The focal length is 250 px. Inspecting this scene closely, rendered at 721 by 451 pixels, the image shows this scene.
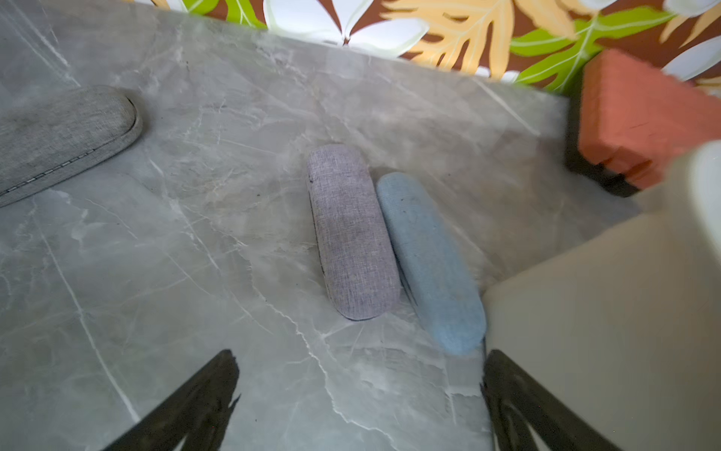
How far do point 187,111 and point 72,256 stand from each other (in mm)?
163

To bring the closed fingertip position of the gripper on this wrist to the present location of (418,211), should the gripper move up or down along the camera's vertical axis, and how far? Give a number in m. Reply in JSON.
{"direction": "up", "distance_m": 0.061}

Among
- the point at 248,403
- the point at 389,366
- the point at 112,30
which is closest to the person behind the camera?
the point at 248,403

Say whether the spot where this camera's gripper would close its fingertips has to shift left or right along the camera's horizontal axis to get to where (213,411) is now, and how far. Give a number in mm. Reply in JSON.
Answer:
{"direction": "left", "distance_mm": 47}

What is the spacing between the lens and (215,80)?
29.6 cm

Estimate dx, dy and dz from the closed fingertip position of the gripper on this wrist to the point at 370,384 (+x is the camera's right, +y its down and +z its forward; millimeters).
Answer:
(10, 73, 112)

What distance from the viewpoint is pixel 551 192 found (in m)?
0.32

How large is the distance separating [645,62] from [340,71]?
451 mm

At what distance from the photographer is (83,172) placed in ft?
0.76

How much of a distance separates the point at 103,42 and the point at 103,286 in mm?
275

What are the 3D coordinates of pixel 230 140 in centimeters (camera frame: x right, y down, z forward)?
(-13.7, -8.2, 26.9)

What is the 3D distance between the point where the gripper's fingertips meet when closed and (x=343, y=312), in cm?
10.6

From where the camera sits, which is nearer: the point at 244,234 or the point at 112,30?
the point at 244,234

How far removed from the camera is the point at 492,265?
264 millimetres

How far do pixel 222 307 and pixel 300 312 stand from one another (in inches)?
2.50

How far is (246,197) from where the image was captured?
0.814ft

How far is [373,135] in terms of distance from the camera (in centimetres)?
30.3

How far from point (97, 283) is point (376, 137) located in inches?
11.37

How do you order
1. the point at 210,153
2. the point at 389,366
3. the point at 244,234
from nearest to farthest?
the point at 389,366 → the point at 244,234 → the point at 210,153

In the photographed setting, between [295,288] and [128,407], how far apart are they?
0.13 m

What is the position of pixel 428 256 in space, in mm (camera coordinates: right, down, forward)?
(61, 28, 220)

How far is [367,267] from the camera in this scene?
0.677 feet

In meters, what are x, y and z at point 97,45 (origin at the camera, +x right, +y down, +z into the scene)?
(-0.299, -0.189, 0.288)

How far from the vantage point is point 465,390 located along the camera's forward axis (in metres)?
0.22

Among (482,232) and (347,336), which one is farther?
(482,232)

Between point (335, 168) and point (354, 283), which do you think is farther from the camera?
point (335, 168)

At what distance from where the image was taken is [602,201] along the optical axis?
0.32m
